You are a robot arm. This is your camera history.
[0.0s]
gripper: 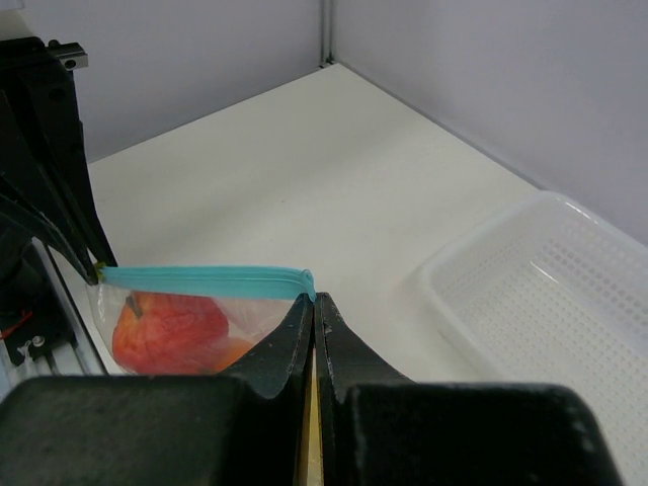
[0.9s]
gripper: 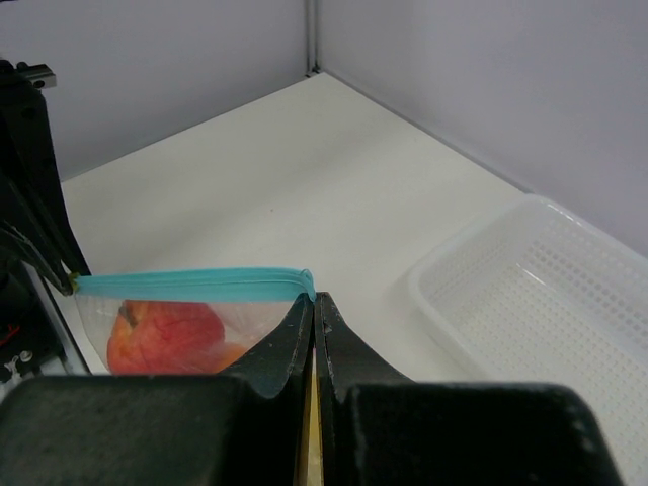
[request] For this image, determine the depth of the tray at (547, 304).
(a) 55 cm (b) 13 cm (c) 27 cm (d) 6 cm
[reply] (a)
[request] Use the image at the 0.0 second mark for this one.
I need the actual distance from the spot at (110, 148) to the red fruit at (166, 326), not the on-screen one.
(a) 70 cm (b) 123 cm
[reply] (a)
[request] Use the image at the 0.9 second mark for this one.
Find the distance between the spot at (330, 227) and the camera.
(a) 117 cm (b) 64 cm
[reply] (b)
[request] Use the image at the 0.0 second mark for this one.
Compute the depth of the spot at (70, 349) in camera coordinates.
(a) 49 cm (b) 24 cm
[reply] (a)
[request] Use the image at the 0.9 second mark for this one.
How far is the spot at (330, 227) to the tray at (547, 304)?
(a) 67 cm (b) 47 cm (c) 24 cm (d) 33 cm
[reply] (d)
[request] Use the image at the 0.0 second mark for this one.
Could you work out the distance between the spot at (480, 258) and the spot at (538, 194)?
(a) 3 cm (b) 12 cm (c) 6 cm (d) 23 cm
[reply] (b)
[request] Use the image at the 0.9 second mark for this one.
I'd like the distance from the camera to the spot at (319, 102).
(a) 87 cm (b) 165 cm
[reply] (a)
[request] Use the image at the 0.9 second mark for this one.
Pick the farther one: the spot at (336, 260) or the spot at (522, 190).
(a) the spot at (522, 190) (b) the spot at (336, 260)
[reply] (a)
